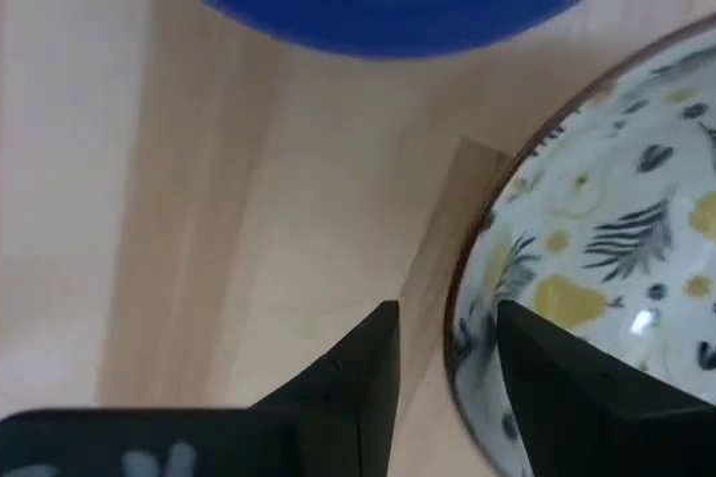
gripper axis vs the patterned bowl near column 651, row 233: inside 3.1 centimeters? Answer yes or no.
No.
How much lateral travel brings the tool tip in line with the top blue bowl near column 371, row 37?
Left by 1.7 centimeters.
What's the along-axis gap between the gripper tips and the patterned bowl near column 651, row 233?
2.5 centimeters.
